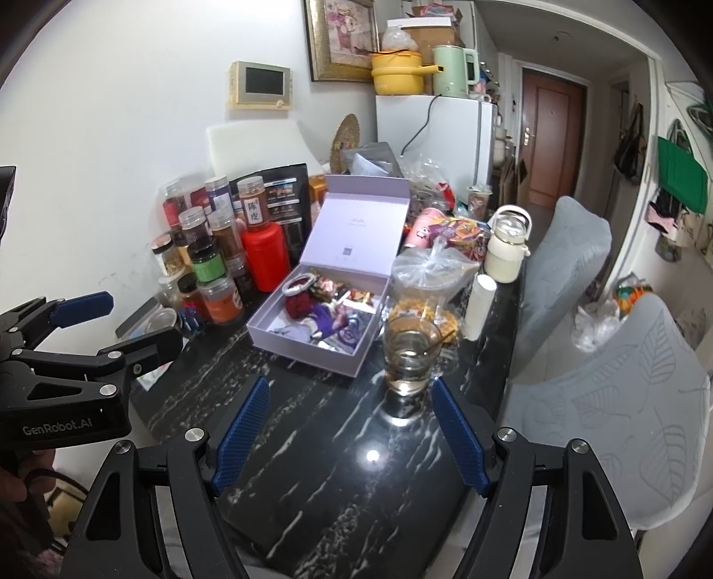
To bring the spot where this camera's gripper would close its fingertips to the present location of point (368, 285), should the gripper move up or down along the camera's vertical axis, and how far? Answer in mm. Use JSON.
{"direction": "up", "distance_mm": 77}

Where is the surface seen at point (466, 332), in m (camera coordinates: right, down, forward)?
(0.225, 0.054, 0.499)

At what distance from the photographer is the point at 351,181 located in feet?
2.131

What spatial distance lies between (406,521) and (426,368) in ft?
0.729

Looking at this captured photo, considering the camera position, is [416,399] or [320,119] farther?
[320,119]

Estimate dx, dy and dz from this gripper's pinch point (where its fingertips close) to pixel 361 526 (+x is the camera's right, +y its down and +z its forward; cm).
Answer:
(1.2, 25.5, 14.4)

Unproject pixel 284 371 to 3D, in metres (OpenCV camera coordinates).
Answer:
(-0.122, 0.123, 0.481)

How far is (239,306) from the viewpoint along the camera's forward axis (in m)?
0.583

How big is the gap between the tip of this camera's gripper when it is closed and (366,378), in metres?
0.344

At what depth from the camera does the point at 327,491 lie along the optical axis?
314 mm

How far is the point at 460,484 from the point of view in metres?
0.304

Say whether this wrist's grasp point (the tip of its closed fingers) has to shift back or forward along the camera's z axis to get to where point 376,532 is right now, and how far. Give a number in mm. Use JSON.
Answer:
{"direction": "forward", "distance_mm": 136}

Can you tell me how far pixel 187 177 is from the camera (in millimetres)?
547

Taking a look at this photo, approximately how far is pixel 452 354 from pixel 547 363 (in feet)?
3.955

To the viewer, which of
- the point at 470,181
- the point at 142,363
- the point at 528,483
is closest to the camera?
the point at 528,483

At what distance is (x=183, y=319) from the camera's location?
1.770ft

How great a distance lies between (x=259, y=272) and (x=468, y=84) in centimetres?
109.1

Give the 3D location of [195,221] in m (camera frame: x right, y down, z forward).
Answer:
(-0.333, -0.176, 0.500)

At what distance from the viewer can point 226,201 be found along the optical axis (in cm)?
56.3

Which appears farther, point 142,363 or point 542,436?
point 542,436

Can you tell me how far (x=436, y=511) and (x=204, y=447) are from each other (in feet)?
1.148

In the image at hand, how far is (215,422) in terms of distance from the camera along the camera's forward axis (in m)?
0.085

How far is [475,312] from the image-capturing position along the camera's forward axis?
0.464 metres

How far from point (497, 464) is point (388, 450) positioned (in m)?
0.332

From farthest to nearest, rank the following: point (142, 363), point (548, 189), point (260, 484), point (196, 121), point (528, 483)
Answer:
point (548, 189)
point (196, 121)
point (260, 484)
point (142, 363)
point (528, 483)

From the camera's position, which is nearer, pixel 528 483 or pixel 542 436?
pixel 528 483

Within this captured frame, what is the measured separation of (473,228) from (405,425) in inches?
19.93
